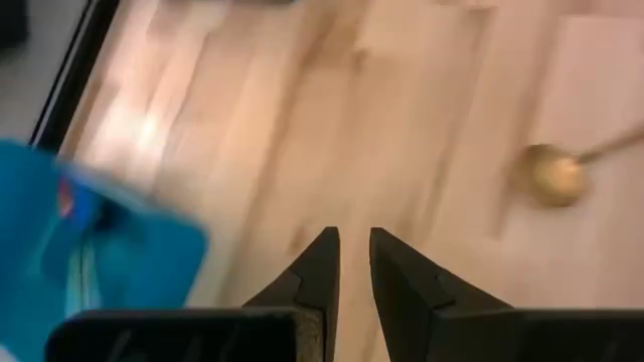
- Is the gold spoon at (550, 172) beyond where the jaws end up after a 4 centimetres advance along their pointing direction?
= yes
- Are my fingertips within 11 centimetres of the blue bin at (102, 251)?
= no
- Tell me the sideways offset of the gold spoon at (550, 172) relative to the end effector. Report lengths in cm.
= right: 13
